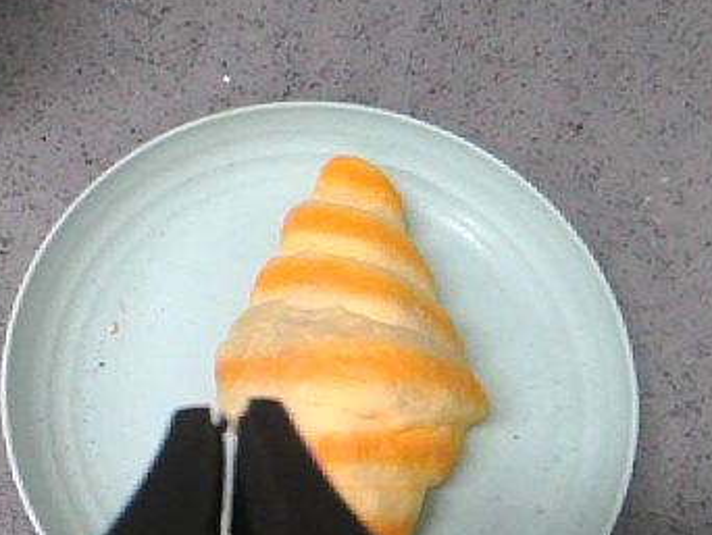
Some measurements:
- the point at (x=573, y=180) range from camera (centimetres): 39.3
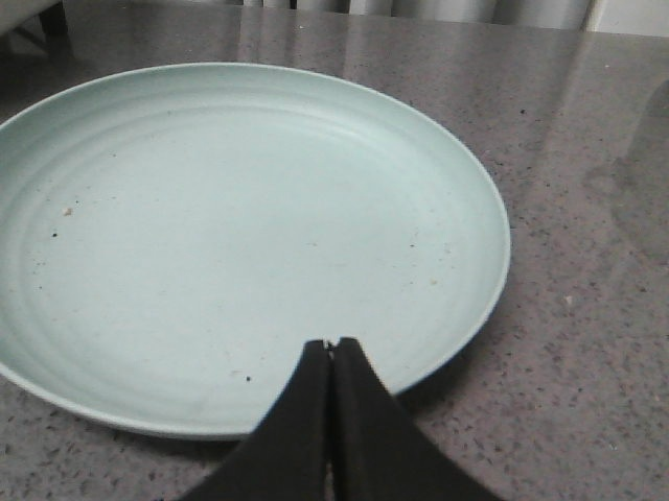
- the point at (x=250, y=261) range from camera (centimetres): 20.3
